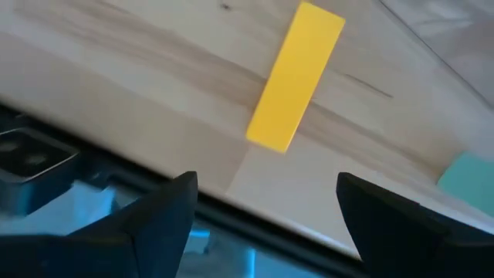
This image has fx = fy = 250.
Packing a shelf left to right in the order shown in the photo, does the smooth yellow bar go in after or before the mint block seen at x=470, y=179?
Answer: before
If the picture were gradually cropped from its right side, which of the mint block seen at x=470, y=179 or the smooth yellow bar would survive longer?
Answer: the smooth yellow bar
